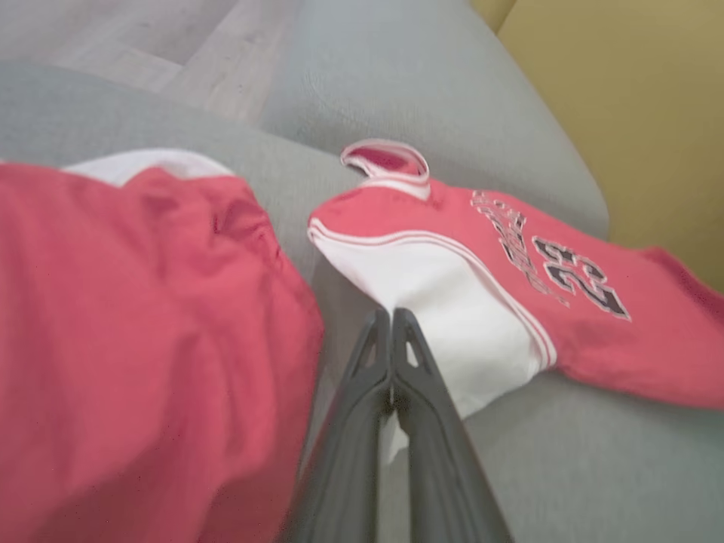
| farther of the surface at (170, 52) and the surface at (244, 201) | surface at (170, 52) |
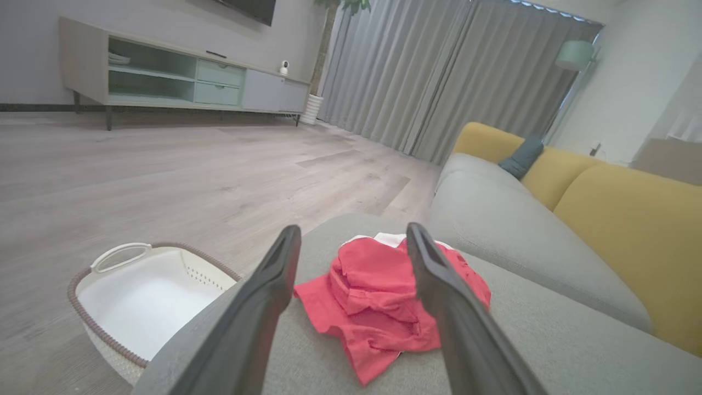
| farther of the surface at (607, 182) and the surface at (156, 143) | surface at (156, 143) |
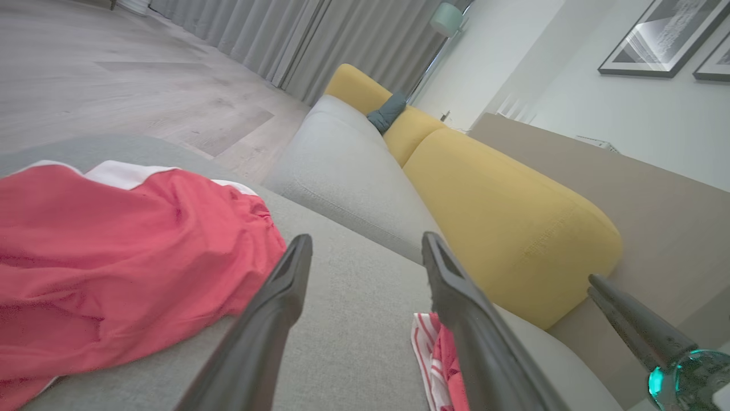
| farther of the surface at (364, 265) and the surface at (417, 84) | surface at (417, 84) |
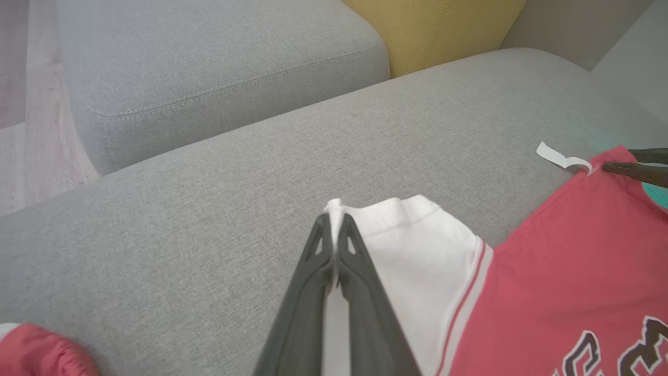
| farther of the surface at (132, 78) and the surface at (529, 344) | surface at (132, 78) |
